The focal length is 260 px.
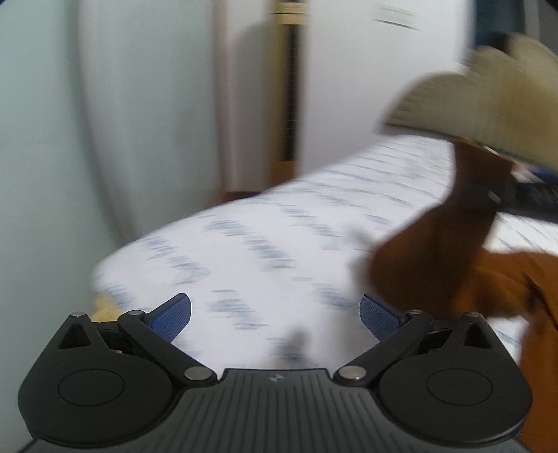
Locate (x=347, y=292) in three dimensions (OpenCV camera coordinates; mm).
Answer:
(62, 59, 227)

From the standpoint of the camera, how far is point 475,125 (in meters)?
0.984

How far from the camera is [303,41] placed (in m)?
0.752

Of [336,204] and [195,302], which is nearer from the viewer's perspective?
[195,302]

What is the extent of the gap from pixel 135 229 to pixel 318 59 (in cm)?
97.1

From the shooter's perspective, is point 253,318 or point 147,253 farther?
point 147,253

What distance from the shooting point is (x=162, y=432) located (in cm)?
3.7

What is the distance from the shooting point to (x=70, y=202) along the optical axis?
341 millimetres

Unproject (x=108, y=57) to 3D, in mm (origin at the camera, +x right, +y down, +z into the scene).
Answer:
(-309, -311, 329)

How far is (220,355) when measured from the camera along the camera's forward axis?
17.0 centimetres

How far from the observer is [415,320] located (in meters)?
0.086

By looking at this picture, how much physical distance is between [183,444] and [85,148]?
0.493m

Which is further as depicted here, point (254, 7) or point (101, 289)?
point (254, 7)

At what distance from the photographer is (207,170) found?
1.020 meters

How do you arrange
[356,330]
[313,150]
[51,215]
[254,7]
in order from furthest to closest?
[313,150]
[254,7]
[51,215]
[356,330]

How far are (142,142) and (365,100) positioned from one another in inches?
37.27

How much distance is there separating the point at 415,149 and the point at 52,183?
0.813 m

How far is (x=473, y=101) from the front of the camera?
91.5 cm

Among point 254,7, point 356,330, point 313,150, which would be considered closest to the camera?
point 356,330

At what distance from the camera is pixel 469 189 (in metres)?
0.156

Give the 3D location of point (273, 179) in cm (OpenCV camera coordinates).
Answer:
(-2.4, -18.9, 104.6)

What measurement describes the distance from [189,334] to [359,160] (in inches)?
19.01

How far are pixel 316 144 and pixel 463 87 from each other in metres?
0.813
